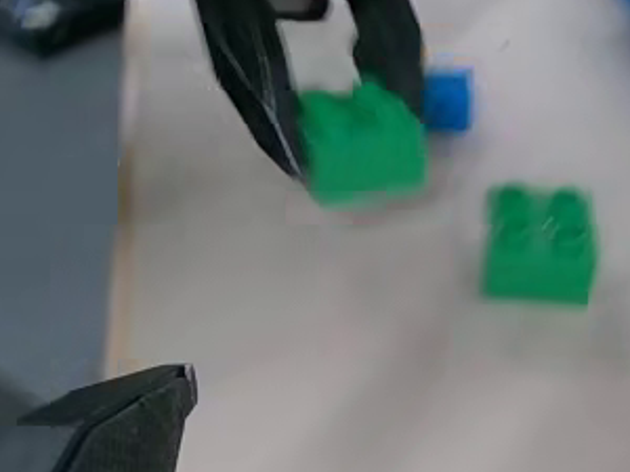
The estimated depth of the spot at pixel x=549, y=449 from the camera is 19.7 centimetres.
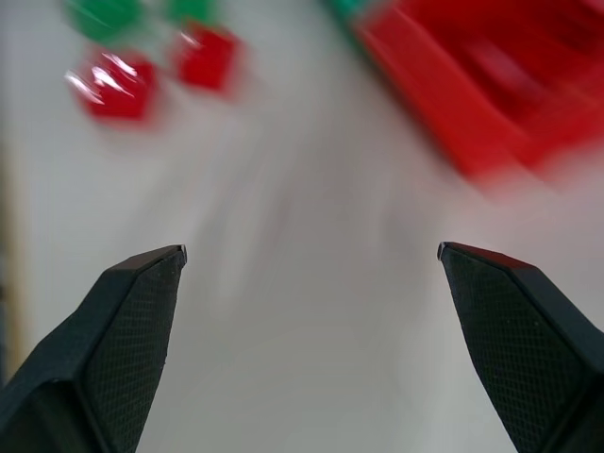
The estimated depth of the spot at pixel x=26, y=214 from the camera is 16.7 centimetres.
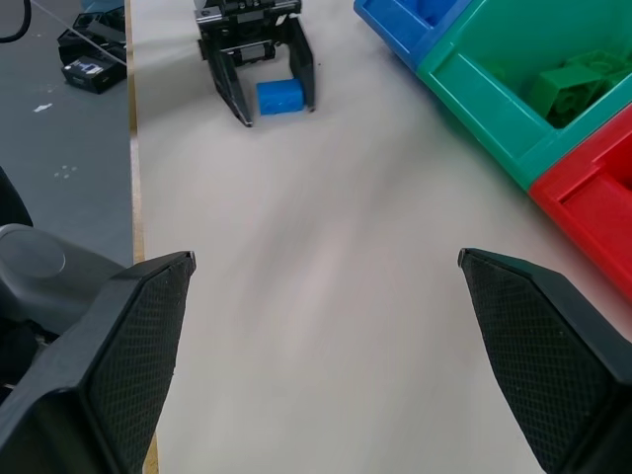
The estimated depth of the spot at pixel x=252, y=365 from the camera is 16.6 centimetres.
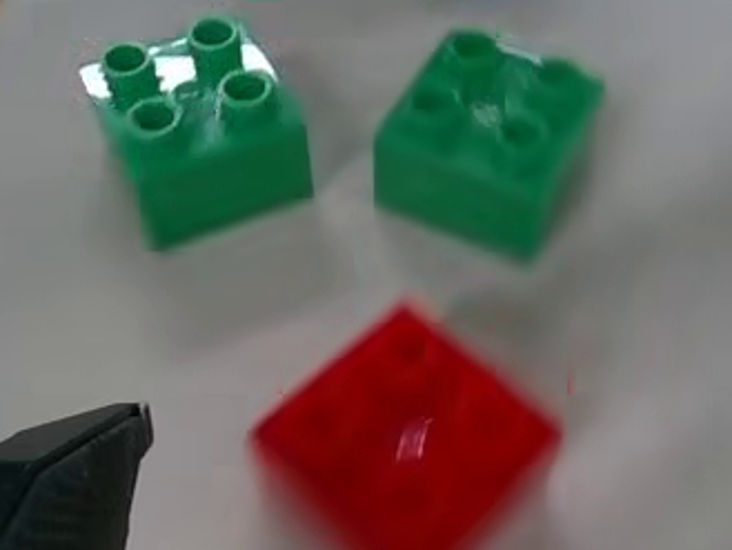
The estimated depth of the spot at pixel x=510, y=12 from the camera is 20.4 centimetres.
